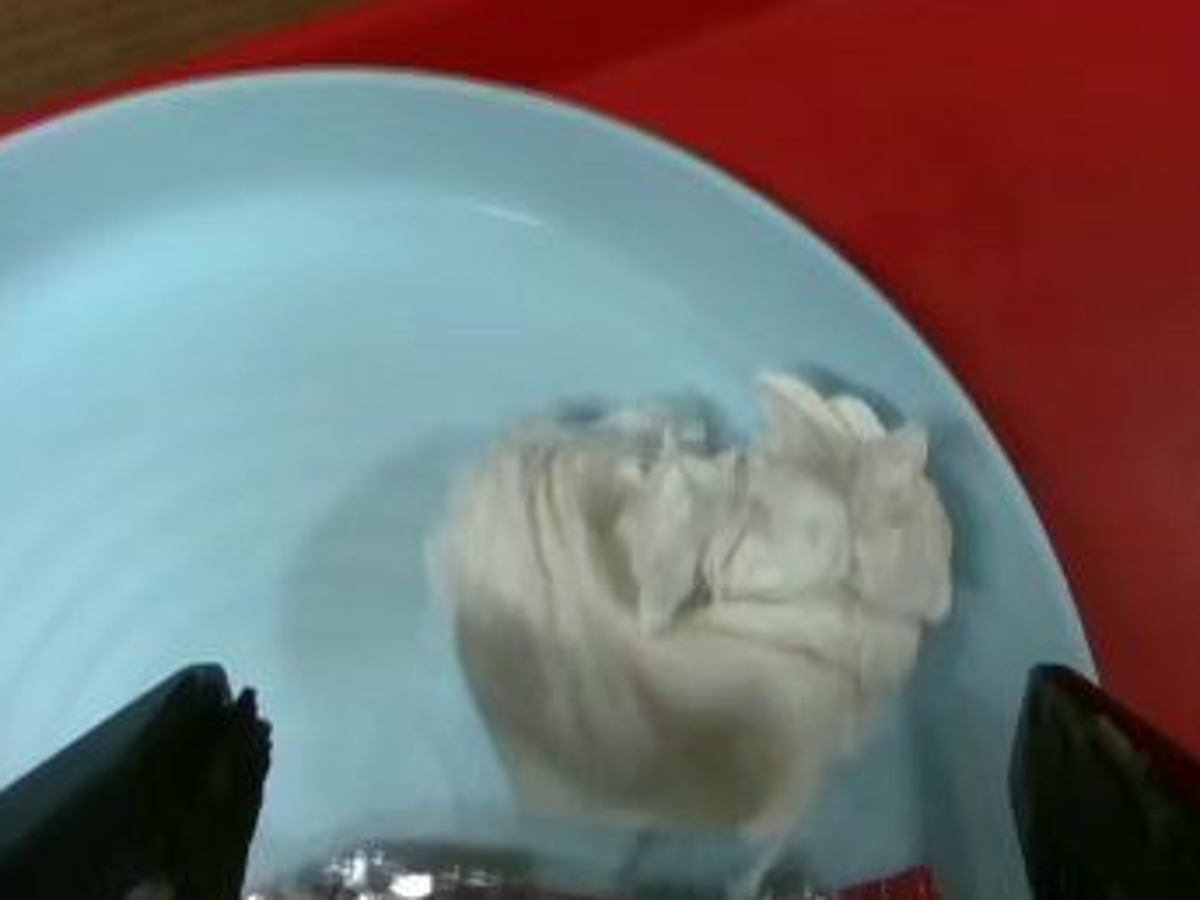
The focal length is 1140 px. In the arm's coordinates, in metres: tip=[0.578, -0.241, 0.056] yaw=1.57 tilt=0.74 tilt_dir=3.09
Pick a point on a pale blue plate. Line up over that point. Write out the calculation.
Pale blue plate: at (117, 460)
Going straight down, the gripper lands at: (610, 698)
Gap right in the picture ~ -0.066 m
Gap up in the picture ~ 0.029 m
Picture right, in the arm's axes = (cos(yaw), sin(yaw)) = (cos(1.57), sin(1.57)) = (0.001, 1.000)
Picture up, in the arm's axes = (-sin(yaw), cos(yaw)) = (-1.000, 0.001)
Move = gap right * picture right + gap up * picture up = -0.066 * (0.001, 1.000) + 0.029 * (-1.000, 0.001) = (-0.029, -0.066) m
Target = tip + move = (0.578, -0.241) + (-0.029, -0.066) = (0.549, -0.307) m
Distance to move = sqrt((-0.029)**2 + (-0.066)**2) = 0.072 m
Lined up already (within 0.02 m)? 0.072 >= 0.02, so no
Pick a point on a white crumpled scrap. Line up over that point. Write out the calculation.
White crumpled scrap: at (690, 604)
Going straight down, the gripper lands at: (610, 698)
Gap right in the picture ~ 0.011 m
Gap up in the picture ~ 0.011 m
Picture right, in the arm's axes = (cos(yaw), sin(yaw)) = (cos(1.57), sin(1.57)) = (0.001, 1.000)
Picture up, in the arm's axes = (-sin(yaw), cos(yaw)) = (-1.000, 0.001)
Move = gap right * picture right + gap up * picture up = 0.011 * (0.001, 1.000) + 0.011 * (-1.000, 0.001) = (-0.011, 0.011) m
Target = tip + move = (0.578, -0.241) + (-0.011, 0.011) = (0.567, -0.230) m
Distance to move = sqrt((-0.011)**2 + 0.011**2) = 0.016 m
Lined up already (within 0.02 m)? 0.016 < 0.02, so yes
